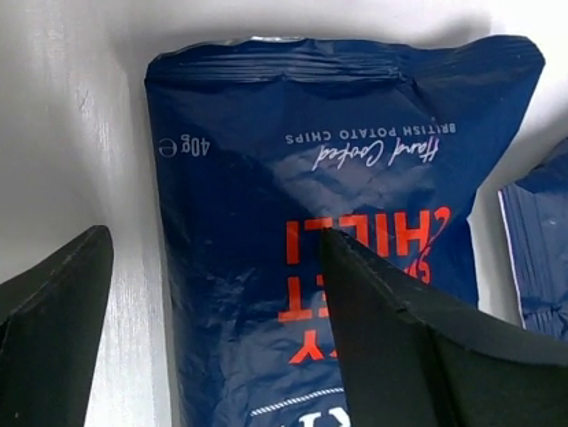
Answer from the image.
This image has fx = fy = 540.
Q: Left or right: where is the bag located at (288, 139) relative to the jaws?
A: Right.
